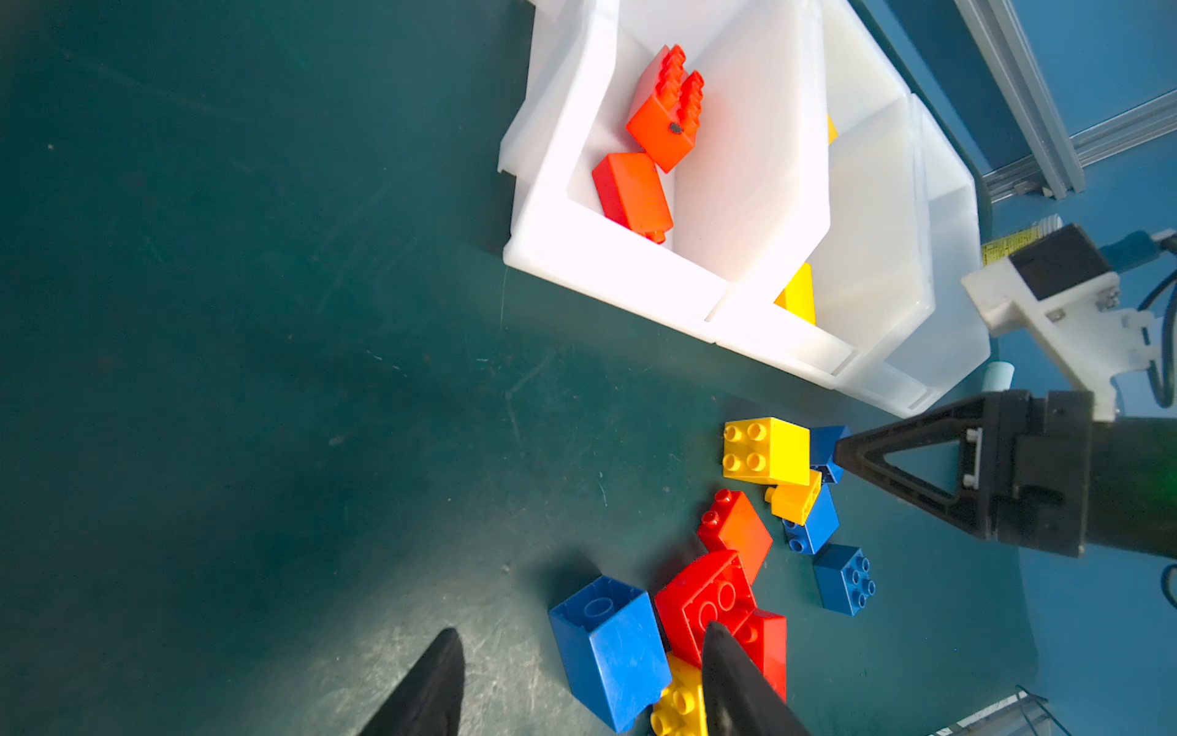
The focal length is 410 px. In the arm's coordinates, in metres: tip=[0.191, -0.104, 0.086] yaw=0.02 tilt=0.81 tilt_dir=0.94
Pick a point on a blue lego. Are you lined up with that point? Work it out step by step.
Blue lego: at (602, 624)
Going straight down, the gripper lands at: (468, 563)
Offset right in the picture ≈ 0.043 m
Offset up in the picture ≈ -0.021 m
Picture right, in the arm's axes = (cos(yaw), sin(yaw)) = (cos(0.02), sin(0.02)) = (1.000, 0.020)
Picture up, in the arm's axes = (-sin(yaw), cos(yaw)) = (-0.020, 1.000)
Move = offset right × picture right + offset up × picture up = 0.043 × (1.000, 0.020) + (-0.021) × (-0.020, 1.000) = (0.043, -0.020) m
Target = tip + move = (0.191, -0.104) + (0.043, -0.020) = (0.234, -0.124) m
Distance to move = √(0.043² + (-0.020)²) = 0.047 m
Lined up (within 0.02 m)? 0.047 ≥ 0.02, so no
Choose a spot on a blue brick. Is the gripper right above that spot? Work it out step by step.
Blue brick: at (807, 535)
Going straight down, the gripper lands at: (468, 563)
Offset right in the picture ≈ 0.213 m
Offset up in the picture ≈ -0.008 m, after correcting for the viewing angle (in raw pixels, the point is above the landing spot)
Picture right, in the arm's axes = (cos(yaw), sin(yaw)) = (cos(0.02), sin(0.02)) = (1.000, 0.020)
Picture up, in the arm's axes = (-sin(yaw), cos(yaw)) = (-0.020, 1.000)
Move = offset right × picture right + offset up × picture up = 0.213 × (1.000, 0.020) + (-0.008) × (-0.020, 1.000) = (0.213, -0.004) m
Target = tip + move = (0.191, -0.104) + (0.213, -0.004) = (0.404, -0.108) m
Distance to move = √(0.213² + (-0.004)²) = 0.213 m
Lined up (within 0.02 m)? 0.213 ≥ 0.02, so no
